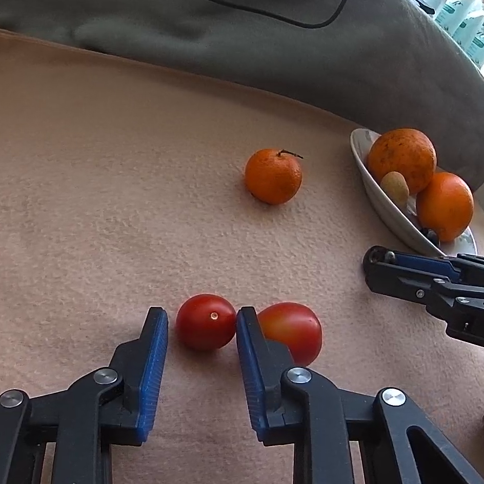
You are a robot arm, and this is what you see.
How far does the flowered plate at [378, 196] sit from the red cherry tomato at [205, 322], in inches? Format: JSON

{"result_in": 7.1}

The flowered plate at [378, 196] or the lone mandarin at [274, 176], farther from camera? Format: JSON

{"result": "flowered plate"}

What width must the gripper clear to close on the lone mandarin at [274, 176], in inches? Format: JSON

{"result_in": 1.5}

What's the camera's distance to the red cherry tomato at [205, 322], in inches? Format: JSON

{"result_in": 4.6}

